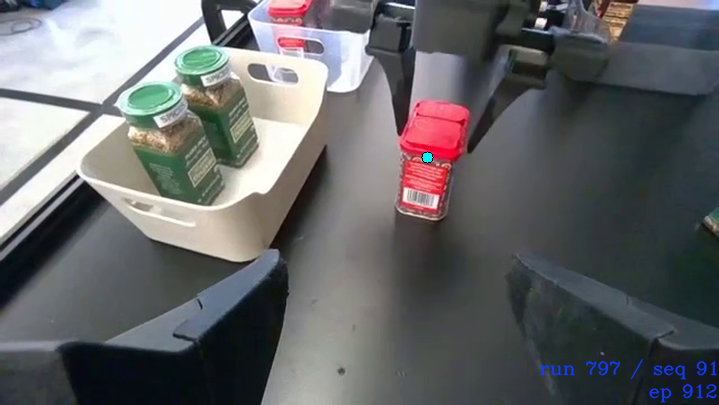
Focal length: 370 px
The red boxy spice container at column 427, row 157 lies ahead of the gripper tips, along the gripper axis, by 17.8 centimeters.
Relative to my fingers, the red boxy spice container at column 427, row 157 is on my right.
